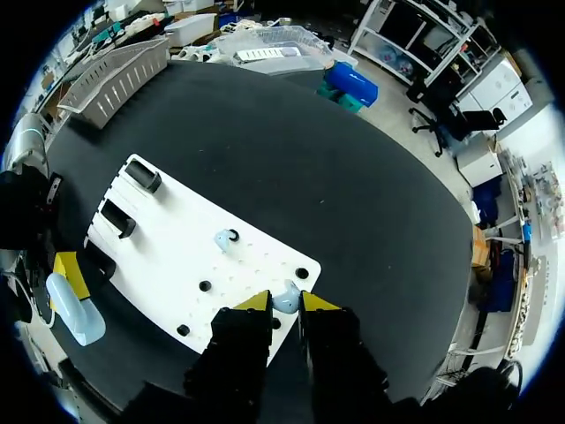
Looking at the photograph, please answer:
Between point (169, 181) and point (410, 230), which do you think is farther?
point (410, 230)

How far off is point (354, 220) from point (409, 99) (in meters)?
2.775

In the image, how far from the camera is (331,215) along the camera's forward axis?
0.224 metres

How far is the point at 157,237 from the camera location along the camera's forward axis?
172 millimetres

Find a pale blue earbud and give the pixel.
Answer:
(284, 299)

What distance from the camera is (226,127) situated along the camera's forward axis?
22.9 centimetres

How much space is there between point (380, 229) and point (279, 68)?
21.70 inches

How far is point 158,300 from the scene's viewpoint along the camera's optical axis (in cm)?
15.6

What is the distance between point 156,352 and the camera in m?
0.143

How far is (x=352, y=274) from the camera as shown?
21.2cm

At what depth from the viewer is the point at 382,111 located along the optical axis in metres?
1.473

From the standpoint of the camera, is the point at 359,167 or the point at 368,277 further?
the point at 359,167

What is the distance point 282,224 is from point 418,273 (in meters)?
0.226

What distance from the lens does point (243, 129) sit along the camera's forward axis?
0.232m

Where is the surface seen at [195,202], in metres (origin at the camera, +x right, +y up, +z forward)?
(-0.101, 0.021, 0.189)

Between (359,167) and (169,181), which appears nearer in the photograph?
(169,181)

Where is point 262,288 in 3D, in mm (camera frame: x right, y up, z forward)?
(-24, -68, 182)

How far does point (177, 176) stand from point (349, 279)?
0.248m
